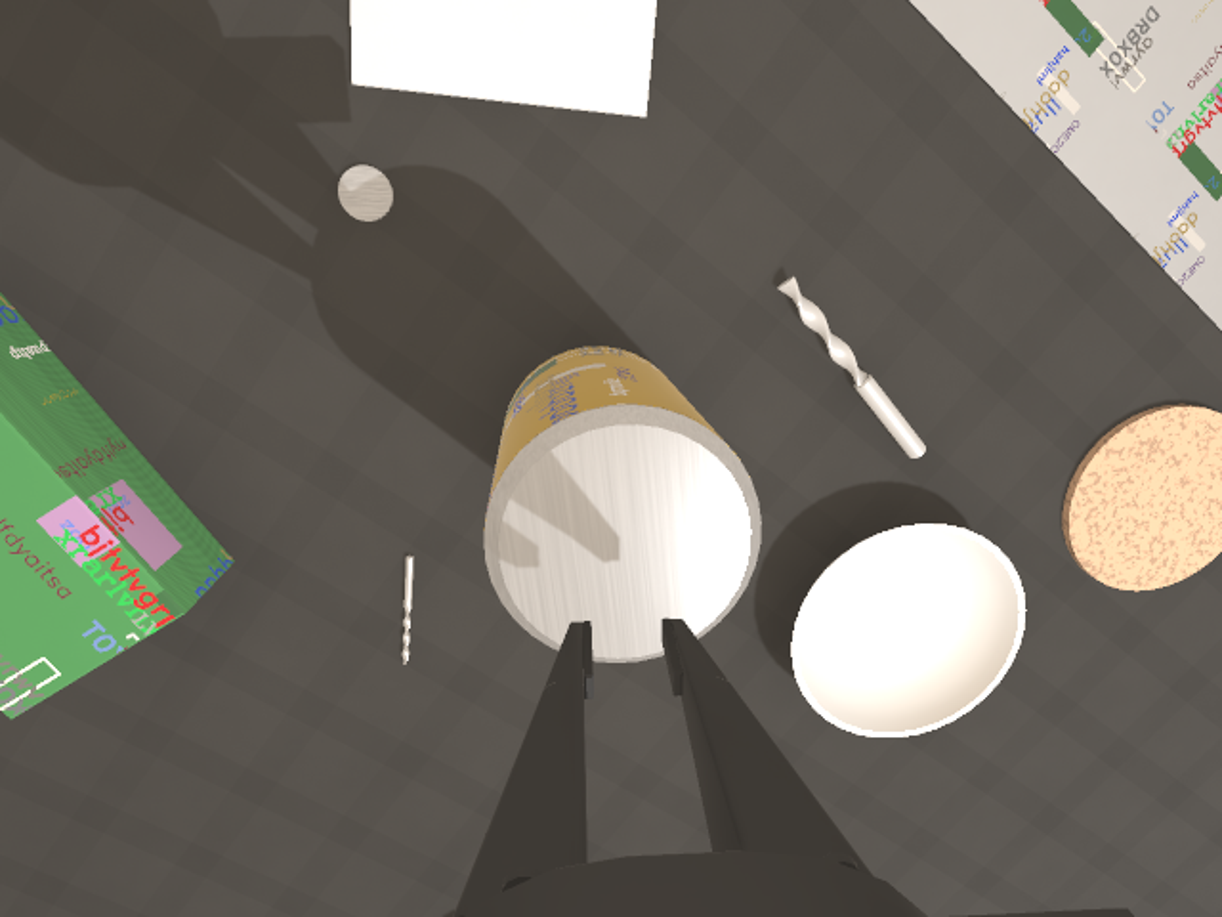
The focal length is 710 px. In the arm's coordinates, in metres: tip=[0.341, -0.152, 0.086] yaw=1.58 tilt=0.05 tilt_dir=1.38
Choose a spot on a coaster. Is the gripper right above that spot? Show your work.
Coaster: pixel (1148, 499)
Going straight down, the gripper lands at: (618, 591)
Offset right in the picture ≈ 0.250 m
Offset up in the picture ≈ -0.025 m, after correcting for the viewing angle (in raw pixels, the point is above the landing spot)
Picture right, in the arm's axes = (cos(yaw), sin(yaw)) = (cos(1.58), sin(1.58)) = (-0.009, 1.000)
Picture up, in the arm's axes = (-sin(yaw), cos(yaw)) = (-1.000, -0.009)
Move = offset right × picture right + offset up × picture up = 0.250 × (-0.009, 1.000) + (-0.025) × (-1.000, -0.009) = (0.023, 0.250) m
New position = tip + move = (0.341, -0.152) + (0.023, 0.250) = (0.364, 0.098) m
Distance to move = √(0.023² + 0.250²) = 0.251 m
Lined up (within 0.02 m)? 0.251 ≥ 0.02, so no
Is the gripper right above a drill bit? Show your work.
Drill bit: pixel (407, 604)
Going straight down, the gripper lands at: (618, 591)
Offset right in the picture ≈ -0.079 m
Offset up in the picture ≈ -0.058 m
Picture right, in the arm's axes = (cos(yaw), sin(yaw)) = (cos(1.58), sin(1.58)) = (-0.009, 1.000)
Picture up, in the arm's axes = (-sin(yaw), cos(yaw)) = (-1.000, -0.009)
Move = offset right × picture right + offset up × picture up = -0.079 × (-0.009, 1.000) + (-0.058) × (-1.000, -0.009) = (0.059, -0.078) m
New position = tip + move = (0.341, -0.152) + (0.059, -0.078) = (0.400, -0.230) m
Distance to move = √(0.059² + (-0.078)²) = 0.098 m
Lined up (within 0.02 m)? 0.098 ≥ 0.02, so no
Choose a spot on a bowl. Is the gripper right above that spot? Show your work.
Bowl: pixel (907, 631)
Going straight down, the gripper lands at: (618, 591)
Offset right in the picture ≈ 0.144 m
Offset up in the picture ≈ -0.084 m
Picture right, in the arm's axes = (cos(yaw), sin(yaw)) = (cos(1.58), sin(1.58)) = (-0.009, 1.000)
Picture up, in the arm's axes = (-sin(yaw), cos(yaw)) = (-1.000, -0.009)
Move = offset right × picture right + offset up × picture up = 0.144 × (-0.009, 1.000) + (-0.084) × (-1.000, -0.009) = (0.083, 0.145) m
New position = tip + move = (0.341, -0.152) + (0.083, 0.145) = (0.424, -0.007) m
Distance to move = √(0.083² + 0.145²) = 0.167 m
Lined up (within 0.02 m)? 0.167 ≥ 0.02, so no
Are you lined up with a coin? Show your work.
Coin: pixel (365, 193)
Going straight down, the gripper lands at: (618, 591)
Offset right in the picture ≈ -0.078 m
Offset up in the picture ≈ 0.105 m
Picture right, in the arm's axes = (cos(yaw), sin(yaw)) = (cos(1.58), sin(1.58)) = (-0.009, 1.000)
Picture up, in the arm's axes = (-sin(yaw), cos(yaw)) = (-1.000, -0.009)
Move = offset right × picture right + offset up × picture up = -0.078 × (-0.009, 1.000) + 0.105 × (-1.000, -0.009) = (-0.104, -0.079) m
New position = tip + move = (0.341, -0.152) + (-0.104, -0.079) = (0.237, -0.231) m
Distance to move = √((-0.104)² + (-0.079)²) = 0.131 m
Lined up (within 0.02 m)? 0.131 ≥ 0.02, so no
